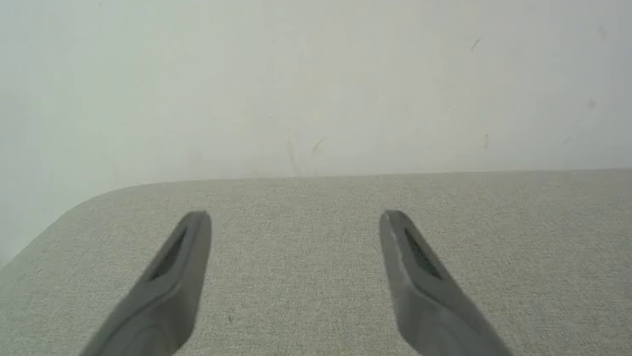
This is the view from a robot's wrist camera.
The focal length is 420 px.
Which sits in front relative to the camera, the surface at (358,194) or the surface at (160,115)? Tell me briefly.
Answer:
Should be the surface at (358,194).
Which sits in front relative to the camera, the surface at (20,205) or the surface at (121,102)? Tell me briefly.
Answer:
Should be the surface at (121,102).
Which sits in front relative to the camera, the surface at (222,38) or the surface at (15,132)? Tell me briefly.
Answer:
Should be the surface at (222,38).
Estimate the distance from the camera to the surface at (414,74). Roughly is fine. Tell me briefly.
Answer:
Maybe 54 cm.
What's the as-the-crow-flies distance from the surface at (160,115) to the surface at (121,102)? Roughly is fine. Tell me briefly.
Answer:
Close to 6 cm.
Now find how far the surface at (222,38) is from the surface at (358,194). Roughly is fine. Tell me briefly.
Answer:
Roughly 28 cm in a straight line.
